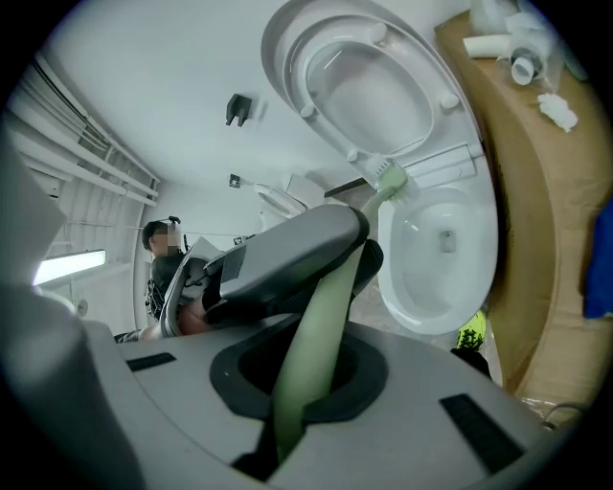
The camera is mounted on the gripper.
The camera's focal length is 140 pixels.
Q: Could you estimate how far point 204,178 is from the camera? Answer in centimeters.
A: I'd say 184.8 cm.
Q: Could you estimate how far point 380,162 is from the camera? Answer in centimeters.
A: I'd say 42.0 cm.
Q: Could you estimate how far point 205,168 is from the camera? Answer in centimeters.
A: I'd say 155.3 cm.
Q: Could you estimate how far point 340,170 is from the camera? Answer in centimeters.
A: I'd say 114.9 cm.
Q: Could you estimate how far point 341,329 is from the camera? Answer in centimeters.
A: I'd say 7.2 cm.
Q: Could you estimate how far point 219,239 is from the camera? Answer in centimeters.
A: I'd say 268.9 cm.
